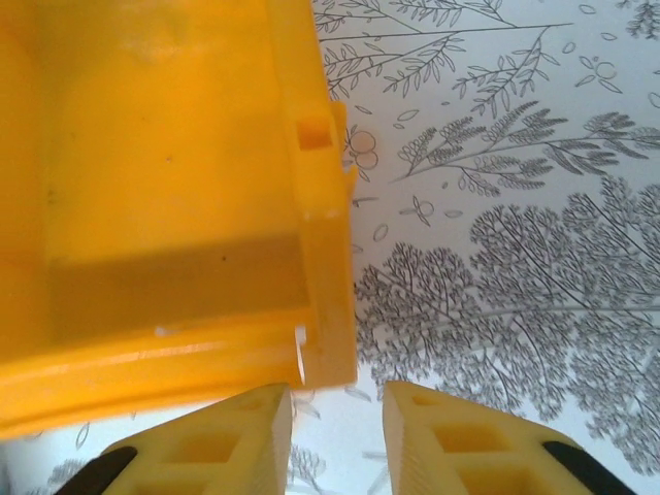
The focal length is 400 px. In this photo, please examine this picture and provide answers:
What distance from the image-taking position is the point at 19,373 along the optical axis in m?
0.10

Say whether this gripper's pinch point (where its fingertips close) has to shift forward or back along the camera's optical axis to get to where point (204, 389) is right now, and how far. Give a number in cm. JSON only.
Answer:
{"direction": "forward", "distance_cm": 2.1}

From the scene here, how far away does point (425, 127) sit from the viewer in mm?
163

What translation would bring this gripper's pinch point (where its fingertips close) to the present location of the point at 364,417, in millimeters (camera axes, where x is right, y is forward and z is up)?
(10, 51, -26)

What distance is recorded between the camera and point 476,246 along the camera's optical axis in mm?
155

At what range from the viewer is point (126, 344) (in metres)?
0.10

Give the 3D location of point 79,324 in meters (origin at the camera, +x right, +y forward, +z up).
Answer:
(-0.094, 0.148, -0.029)

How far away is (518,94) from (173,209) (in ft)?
0.48

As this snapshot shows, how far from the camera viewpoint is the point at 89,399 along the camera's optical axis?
0.366 ft

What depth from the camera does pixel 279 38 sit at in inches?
3.36

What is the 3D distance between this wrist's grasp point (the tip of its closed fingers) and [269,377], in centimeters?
2.9

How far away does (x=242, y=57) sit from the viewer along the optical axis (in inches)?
6.56

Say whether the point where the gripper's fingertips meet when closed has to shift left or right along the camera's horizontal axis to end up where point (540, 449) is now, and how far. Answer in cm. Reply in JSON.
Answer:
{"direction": "right", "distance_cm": 3.1}

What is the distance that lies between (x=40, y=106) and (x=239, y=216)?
0.10 m

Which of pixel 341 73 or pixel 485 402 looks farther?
pixel 341 73

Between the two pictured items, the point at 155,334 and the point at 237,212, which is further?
the point at 237,212

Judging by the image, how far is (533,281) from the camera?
0.501 ft

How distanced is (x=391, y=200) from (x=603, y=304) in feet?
0.29

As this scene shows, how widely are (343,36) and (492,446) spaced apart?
162 mm

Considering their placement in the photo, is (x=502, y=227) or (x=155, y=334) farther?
(x=502, y=227)

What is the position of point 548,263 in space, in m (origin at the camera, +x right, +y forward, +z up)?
(0.083, 0.154, -0.006)

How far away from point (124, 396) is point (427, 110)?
0.485 ft

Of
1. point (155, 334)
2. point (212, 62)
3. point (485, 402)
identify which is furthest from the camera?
point (212, 62)

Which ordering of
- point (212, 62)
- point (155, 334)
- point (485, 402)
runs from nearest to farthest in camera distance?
point (155, 334), point (485, 402), point (212, 62)

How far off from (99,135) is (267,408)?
0.14m

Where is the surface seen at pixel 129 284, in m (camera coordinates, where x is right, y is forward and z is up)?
(-0.077, 0.150, -0.014)

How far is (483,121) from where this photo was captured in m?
0.16
